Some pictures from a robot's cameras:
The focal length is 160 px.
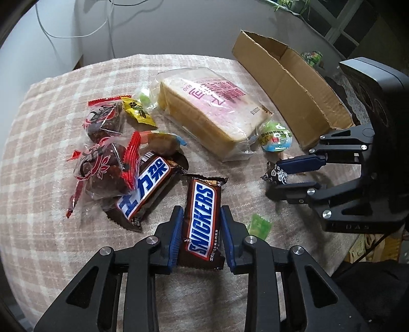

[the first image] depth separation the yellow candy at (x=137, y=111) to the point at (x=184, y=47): 379 mm
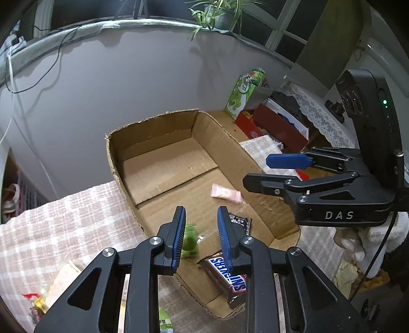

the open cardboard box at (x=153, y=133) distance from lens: 236 mm
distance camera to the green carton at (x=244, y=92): 721 mm
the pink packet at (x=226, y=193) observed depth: 246 mm
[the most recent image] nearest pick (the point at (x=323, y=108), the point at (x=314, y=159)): The point at (x=314, y=159)
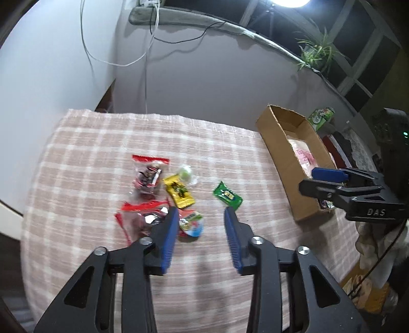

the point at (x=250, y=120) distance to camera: 822 mm
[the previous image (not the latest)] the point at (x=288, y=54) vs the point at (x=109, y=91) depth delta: 940 mm
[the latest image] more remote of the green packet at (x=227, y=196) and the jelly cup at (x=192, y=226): The green packet
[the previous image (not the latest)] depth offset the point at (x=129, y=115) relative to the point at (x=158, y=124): 331 mm
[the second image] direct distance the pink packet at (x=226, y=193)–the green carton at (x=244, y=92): 672 mm
